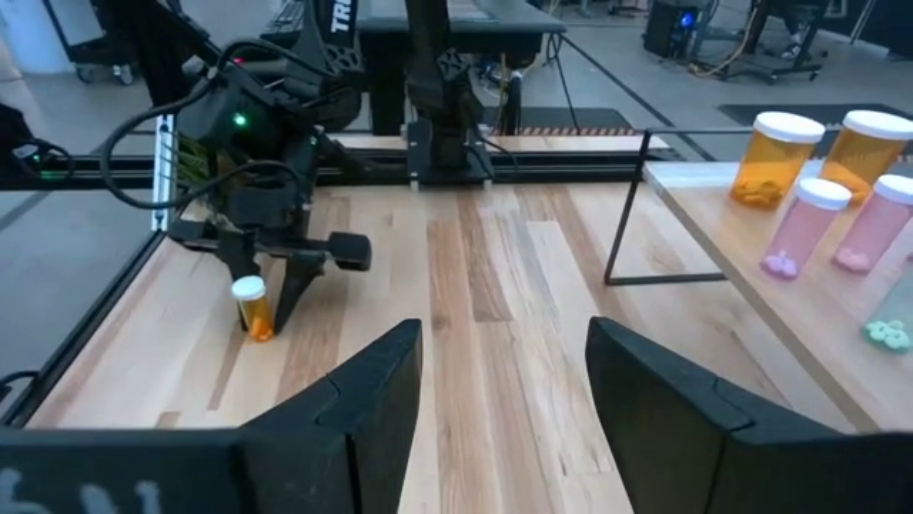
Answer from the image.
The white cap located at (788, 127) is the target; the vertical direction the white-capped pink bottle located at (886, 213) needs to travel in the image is up.
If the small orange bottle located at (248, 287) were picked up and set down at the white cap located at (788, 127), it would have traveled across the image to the right.
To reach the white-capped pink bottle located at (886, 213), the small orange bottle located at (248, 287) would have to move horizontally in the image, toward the right.
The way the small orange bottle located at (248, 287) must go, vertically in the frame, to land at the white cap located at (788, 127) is up.
